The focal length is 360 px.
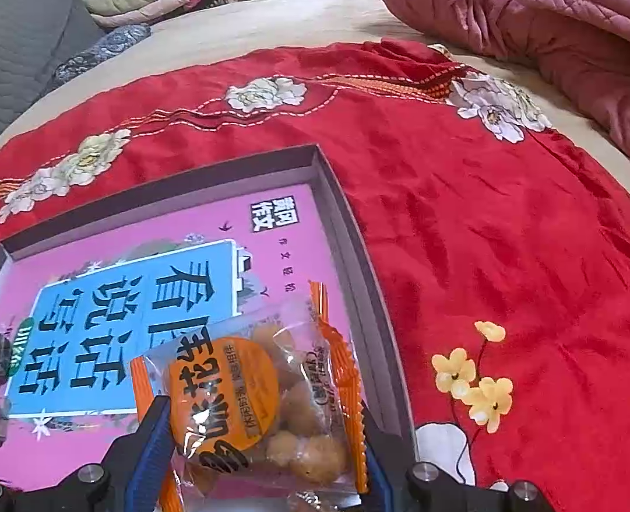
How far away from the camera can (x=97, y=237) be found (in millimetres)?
255

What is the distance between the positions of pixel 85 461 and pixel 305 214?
19.9 centimetres

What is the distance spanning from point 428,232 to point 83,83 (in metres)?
0.944

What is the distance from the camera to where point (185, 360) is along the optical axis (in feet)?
0.358

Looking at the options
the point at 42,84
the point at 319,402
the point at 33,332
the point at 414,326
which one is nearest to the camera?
the point at 319,402

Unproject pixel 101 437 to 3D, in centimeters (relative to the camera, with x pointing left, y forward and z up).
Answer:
(10.6, 13.8, -8.9)

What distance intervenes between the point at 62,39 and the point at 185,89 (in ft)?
3.605

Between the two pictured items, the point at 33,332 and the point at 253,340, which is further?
the point at 33,332

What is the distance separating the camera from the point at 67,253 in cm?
24.7

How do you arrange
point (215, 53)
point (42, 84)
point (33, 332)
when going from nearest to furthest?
point (33, 332) → point (215, 53) → point (42, 84)

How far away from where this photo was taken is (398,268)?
0.645 feet

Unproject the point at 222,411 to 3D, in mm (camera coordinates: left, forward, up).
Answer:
(26, 94, -45)

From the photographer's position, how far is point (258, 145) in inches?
12.09

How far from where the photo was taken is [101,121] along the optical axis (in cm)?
42.7

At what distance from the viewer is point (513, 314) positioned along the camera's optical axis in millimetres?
171

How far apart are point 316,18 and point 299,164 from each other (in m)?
0.743

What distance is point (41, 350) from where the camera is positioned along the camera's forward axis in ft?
0.589

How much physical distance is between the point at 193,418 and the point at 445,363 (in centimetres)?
11.4

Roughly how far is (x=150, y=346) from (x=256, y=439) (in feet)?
0.377

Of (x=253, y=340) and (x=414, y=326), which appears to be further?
(x=414, y=326)

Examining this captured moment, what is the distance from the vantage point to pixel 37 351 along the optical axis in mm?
179

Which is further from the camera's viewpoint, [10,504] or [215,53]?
[215,53]

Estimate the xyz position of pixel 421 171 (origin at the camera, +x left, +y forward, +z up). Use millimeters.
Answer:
(-79, 252, 63)
